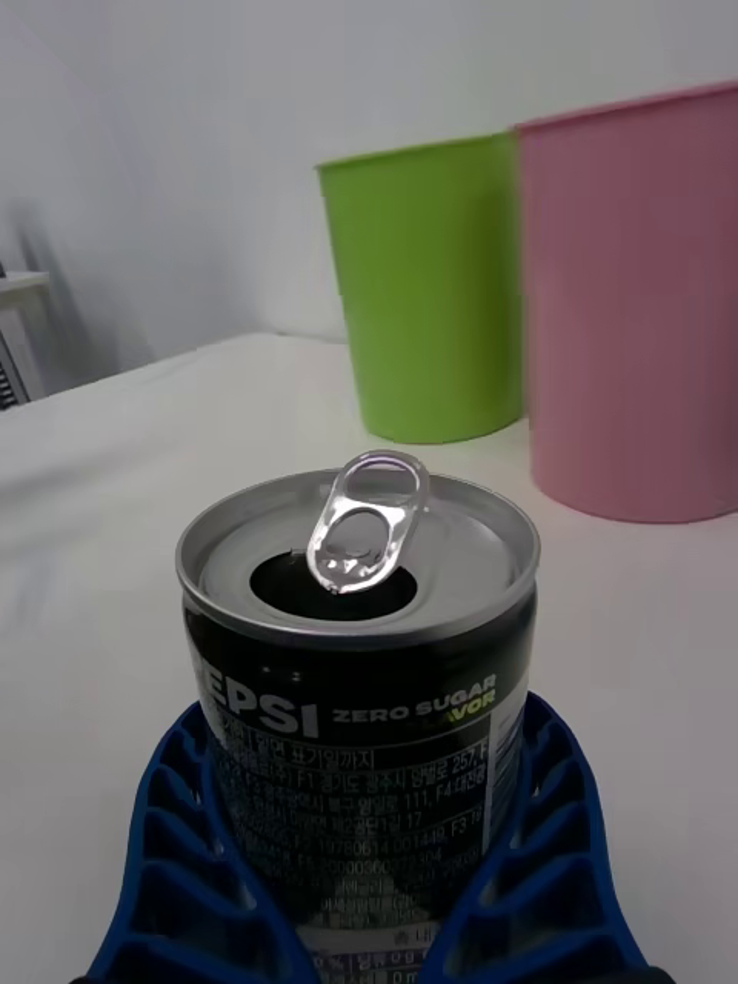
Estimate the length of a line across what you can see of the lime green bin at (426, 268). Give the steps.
Real size ≈ 22.0 cm
Edges: (414, 147), (463, 438)
Size in the image = √((463 - 414)² + (438 - 147)²) = 295 px
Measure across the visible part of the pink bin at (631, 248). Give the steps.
Real size ≈ 21.7 cm
Edges: (628, 105), (628, 518)
Size in the image = 518 - 105 = 413 px
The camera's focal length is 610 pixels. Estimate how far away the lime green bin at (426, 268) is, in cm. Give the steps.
Depth = focal length · real size / size in the image = 610 · 22.0 / 295 = 45.5 cm
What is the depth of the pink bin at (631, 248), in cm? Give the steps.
Depth = focal length · real size / size in the image = 610 · 21.7 / 413 = 32.1 cm
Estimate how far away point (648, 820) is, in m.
0.206
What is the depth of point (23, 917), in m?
0.209
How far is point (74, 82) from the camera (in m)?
1.116
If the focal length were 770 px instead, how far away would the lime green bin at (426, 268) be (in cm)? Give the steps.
Depth = focal length · real size / size in the image = 770 · 22.0 / 295 = 57.4 cm
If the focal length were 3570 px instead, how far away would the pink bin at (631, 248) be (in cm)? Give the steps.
Depth = focal length · real size / size in the image = 3570 · 21.7 / 413 = 187.6 cm
